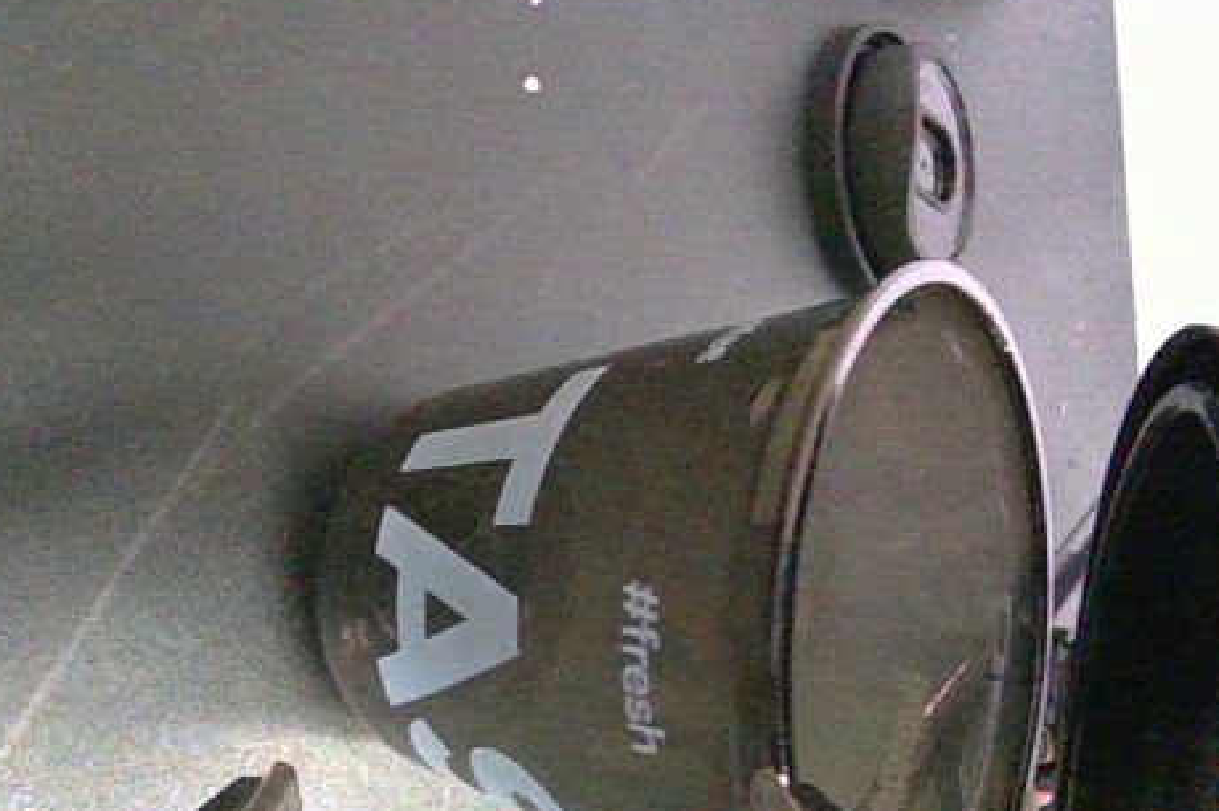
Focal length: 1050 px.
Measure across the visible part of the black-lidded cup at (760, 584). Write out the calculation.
True span: about 11.2 cm
Edge pixels: (321, 584), (1048, 584)
Apparent span = 1048 - 321 = 727 px
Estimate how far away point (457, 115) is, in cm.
19.4
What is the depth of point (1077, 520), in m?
0.506
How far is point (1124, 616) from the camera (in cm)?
12.6
